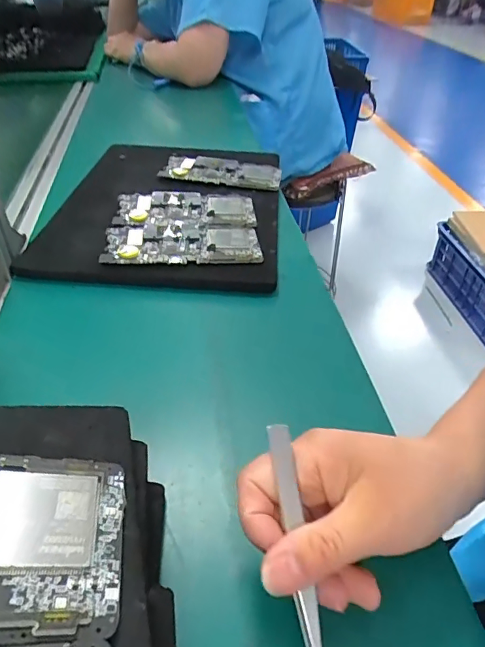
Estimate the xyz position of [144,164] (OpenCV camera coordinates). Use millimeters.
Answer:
(-126, -206, 605)

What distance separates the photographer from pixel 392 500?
21.2 centimetres

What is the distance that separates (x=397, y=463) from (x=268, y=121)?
35.71 inches

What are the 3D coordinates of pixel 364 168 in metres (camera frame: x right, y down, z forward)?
(0.322, -0.409, 1.239)

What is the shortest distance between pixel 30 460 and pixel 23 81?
2.901 feet

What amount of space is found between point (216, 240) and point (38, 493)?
32.4cm

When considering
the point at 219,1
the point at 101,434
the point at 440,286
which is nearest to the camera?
the point at 101,434

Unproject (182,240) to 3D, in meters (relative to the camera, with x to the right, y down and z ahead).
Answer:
(-0.061, -0.083, 0.469)

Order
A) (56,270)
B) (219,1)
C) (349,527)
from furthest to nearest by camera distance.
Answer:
(219,1) → (56,270) → (349,527)

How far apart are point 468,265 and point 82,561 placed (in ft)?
4.97

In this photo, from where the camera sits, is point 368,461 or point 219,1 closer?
point 368,461

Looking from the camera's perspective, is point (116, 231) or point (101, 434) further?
point (116, 231)

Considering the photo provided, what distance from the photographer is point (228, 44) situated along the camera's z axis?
90.5cm

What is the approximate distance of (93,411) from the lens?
244 mm

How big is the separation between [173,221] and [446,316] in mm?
1240

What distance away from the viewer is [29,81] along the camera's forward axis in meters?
0.86

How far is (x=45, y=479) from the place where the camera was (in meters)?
0.20

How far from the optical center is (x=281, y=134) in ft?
3.34

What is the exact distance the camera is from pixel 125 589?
179mm

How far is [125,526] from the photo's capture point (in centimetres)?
20.0

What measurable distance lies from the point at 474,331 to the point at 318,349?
45.01 inches

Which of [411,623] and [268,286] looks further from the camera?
[268,286]

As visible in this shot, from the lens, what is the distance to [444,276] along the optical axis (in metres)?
1.57
